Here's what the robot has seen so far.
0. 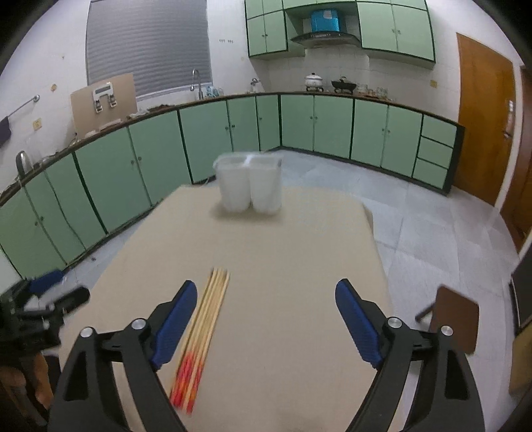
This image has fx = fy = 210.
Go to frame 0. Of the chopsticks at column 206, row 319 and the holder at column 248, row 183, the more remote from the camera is the holder.
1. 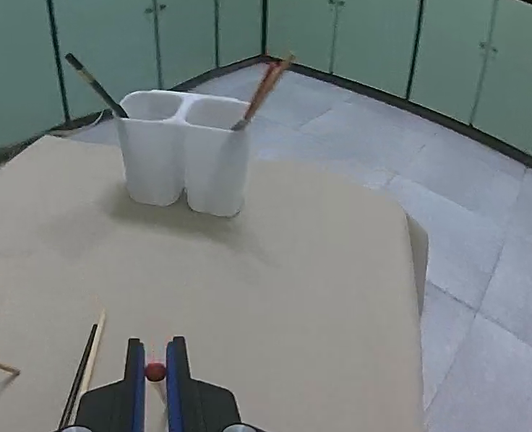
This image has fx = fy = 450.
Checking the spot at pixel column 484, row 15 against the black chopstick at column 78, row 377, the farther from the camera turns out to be the spot at pixel column 484, row 15.
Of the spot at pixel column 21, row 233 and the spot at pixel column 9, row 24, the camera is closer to the spot at pixel column 21, row 233.
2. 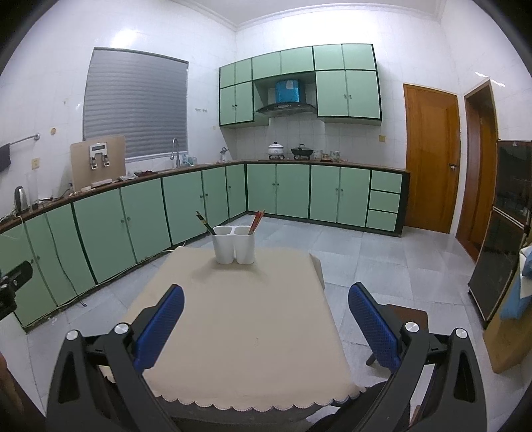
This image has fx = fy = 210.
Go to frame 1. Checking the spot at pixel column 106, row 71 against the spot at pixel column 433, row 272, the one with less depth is the spot at pixel column 433, row 272.
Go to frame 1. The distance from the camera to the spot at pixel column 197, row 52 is 85 inches.
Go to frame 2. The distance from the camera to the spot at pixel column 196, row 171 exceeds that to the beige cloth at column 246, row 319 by 61 inches.
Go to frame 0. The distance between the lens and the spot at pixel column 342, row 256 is 14 inches.
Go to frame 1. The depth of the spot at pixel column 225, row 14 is 87 inches.
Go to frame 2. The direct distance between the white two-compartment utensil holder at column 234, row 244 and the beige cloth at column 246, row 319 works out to 11 inches.
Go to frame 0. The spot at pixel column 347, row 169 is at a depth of 78 inches.
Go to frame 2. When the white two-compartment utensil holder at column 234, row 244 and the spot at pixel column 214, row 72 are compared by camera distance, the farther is the spot at pixel column 214, row 72.
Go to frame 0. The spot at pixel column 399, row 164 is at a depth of 68 inches.
